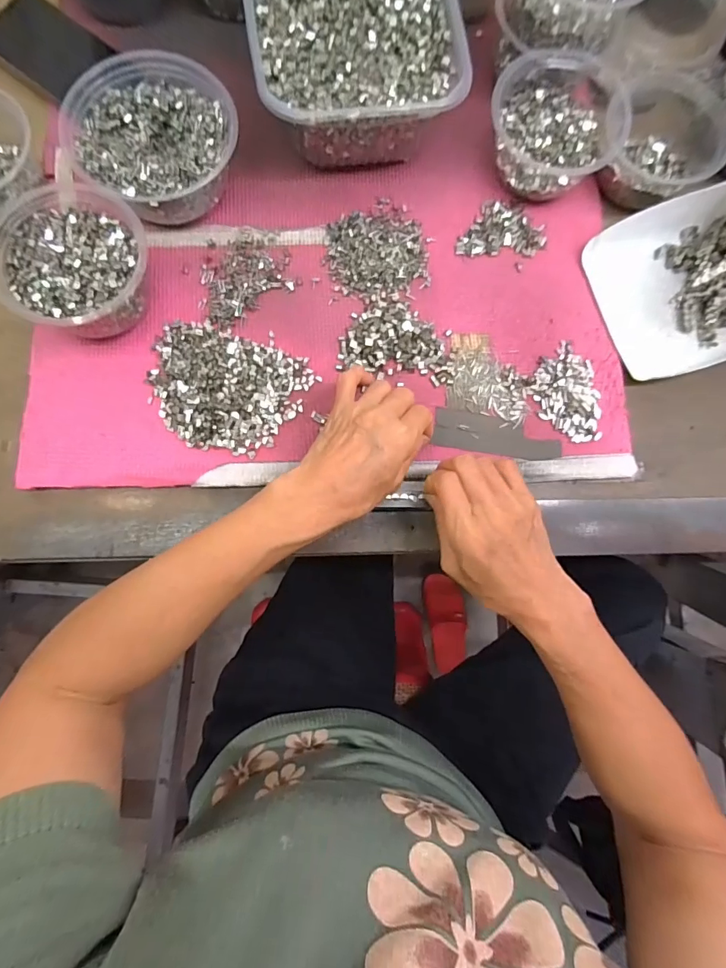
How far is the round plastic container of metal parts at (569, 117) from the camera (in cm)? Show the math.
Edges: (544, 50), (544, 201)
Physical span: about 13.8 cm
Apparent span = 201 - 50 = 151 px
Focal length: about 440 px
Distance from the camera = focal length * physical span / apparent span = 440 * 13.8 / 151 = 40.2 cm
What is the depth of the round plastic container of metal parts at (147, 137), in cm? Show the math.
Edges: (57, 135), (238, 135)
Physical span: about 15.7 cm
Apparent span = 238 - 57 = 181 px
Distance from the camera = focal length * physical span / apparent span = 440 * 15.7 / 181 = 38.2 cm
